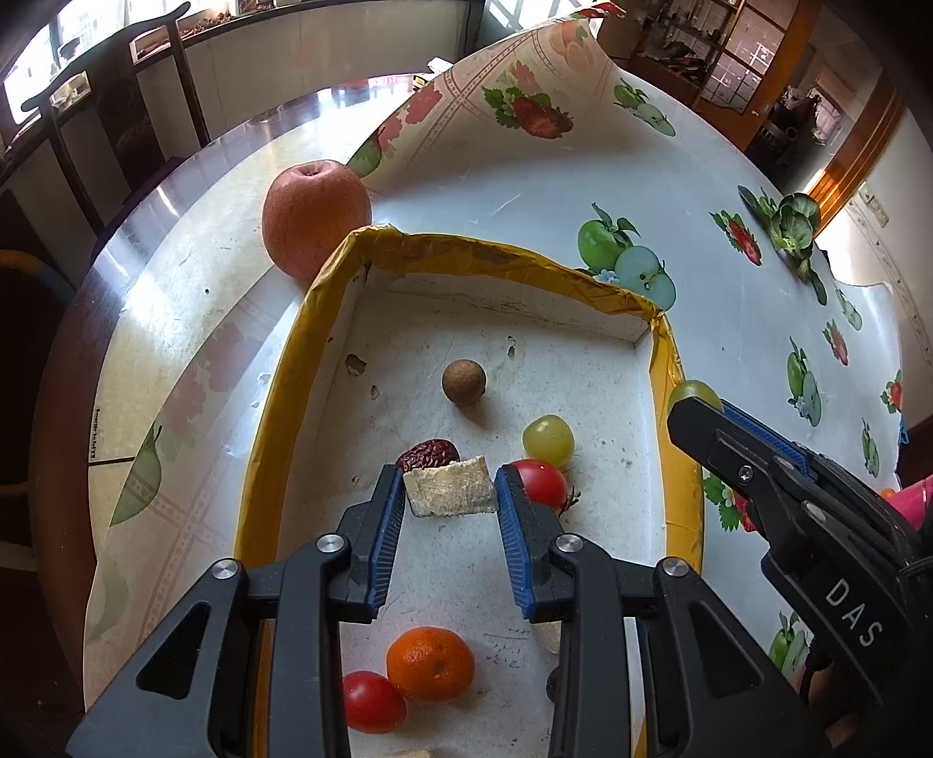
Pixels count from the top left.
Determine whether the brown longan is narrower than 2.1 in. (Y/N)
Y

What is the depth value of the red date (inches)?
6.0

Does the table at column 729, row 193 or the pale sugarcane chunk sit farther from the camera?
table

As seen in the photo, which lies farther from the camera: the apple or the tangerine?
apple

